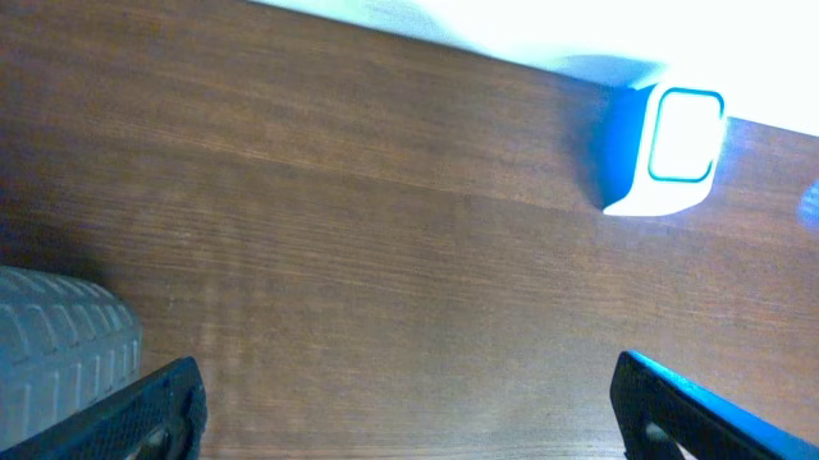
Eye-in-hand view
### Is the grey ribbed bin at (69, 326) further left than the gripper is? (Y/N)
Y

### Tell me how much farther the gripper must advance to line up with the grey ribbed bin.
About 11.4 centimetres

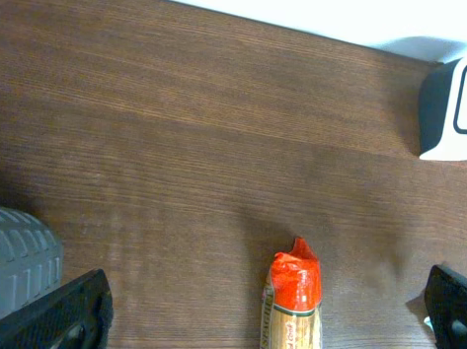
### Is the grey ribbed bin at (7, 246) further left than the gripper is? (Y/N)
Y

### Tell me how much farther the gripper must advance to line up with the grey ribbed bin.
About 11.3 centimetres

